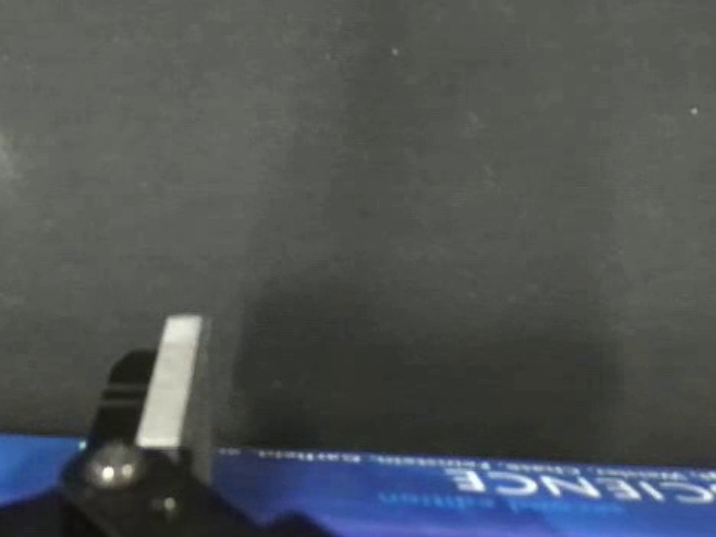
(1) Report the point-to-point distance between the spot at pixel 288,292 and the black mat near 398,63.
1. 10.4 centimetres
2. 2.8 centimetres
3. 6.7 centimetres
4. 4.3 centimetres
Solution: 4
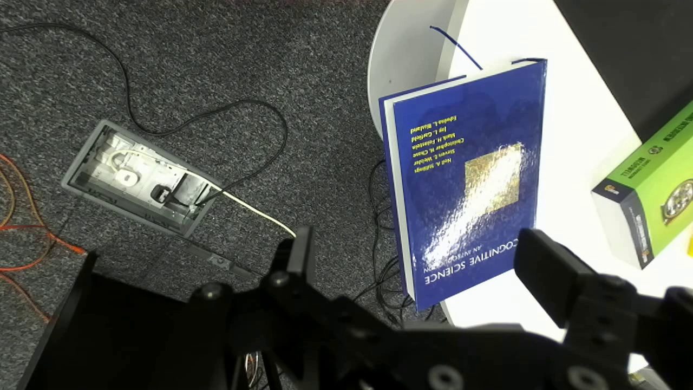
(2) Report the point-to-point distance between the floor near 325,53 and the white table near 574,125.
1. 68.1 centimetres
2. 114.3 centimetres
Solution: 1
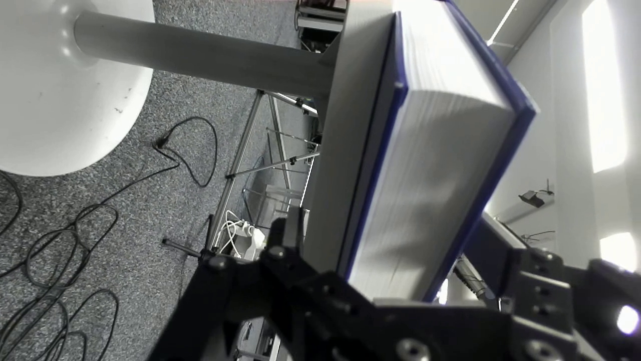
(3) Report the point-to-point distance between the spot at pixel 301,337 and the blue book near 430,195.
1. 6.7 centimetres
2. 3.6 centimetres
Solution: 1
